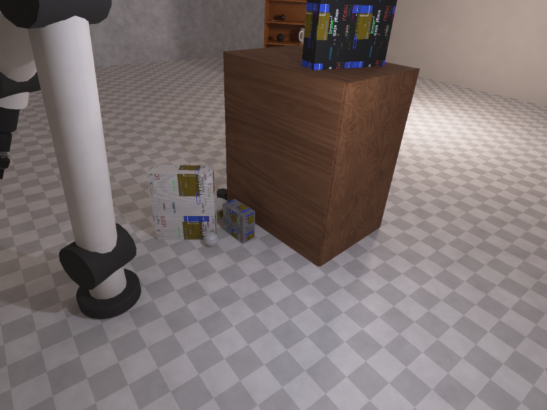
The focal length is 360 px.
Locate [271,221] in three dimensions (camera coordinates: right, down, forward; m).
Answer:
(-0.005, 0.048, 1.061)

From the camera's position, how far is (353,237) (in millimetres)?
1038

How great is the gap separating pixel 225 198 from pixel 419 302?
691mm

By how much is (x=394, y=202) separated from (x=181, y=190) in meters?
0.761

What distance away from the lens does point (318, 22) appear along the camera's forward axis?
760mm

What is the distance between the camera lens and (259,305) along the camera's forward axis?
844mm

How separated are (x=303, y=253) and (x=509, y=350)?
51.6cm

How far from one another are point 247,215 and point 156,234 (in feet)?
0.893

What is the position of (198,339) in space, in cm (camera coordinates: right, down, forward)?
(-16.0, 28.8, 75.6)

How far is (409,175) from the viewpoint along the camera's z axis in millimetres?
1481

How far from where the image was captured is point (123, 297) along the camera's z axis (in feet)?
2.628

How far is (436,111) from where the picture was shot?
7.565 ft

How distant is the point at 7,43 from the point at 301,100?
55.2 centimetres

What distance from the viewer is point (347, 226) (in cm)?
98.3

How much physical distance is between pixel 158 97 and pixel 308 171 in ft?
5.701

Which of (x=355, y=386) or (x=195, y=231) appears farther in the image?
(x=195, y=231)

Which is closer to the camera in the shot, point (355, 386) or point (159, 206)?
point (355, 386)

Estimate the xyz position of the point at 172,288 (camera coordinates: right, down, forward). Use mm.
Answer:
(-249, 207, 878)

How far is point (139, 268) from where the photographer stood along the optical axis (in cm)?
93.4

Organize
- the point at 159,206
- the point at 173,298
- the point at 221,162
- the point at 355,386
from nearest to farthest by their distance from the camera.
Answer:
the point at 355,386 < the point at 173,298 < the point at 159,206 < the point at 221,162

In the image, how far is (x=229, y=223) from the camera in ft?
3.465

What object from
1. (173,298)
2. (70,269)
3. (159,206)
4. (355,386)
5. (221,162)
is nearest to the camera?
(355,386)
